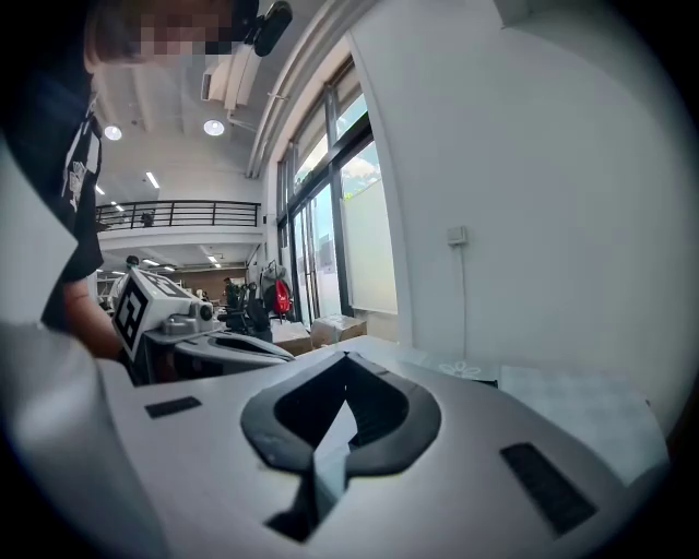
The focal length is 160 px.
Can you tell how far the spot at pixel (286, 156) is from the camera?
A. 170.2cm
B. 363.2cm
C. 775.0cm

B

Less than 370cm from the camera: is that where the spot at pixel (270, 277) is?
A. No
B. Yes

B

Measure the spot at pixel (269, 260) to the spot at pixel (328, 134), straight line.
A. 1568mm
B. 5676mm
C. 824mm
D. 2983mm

D

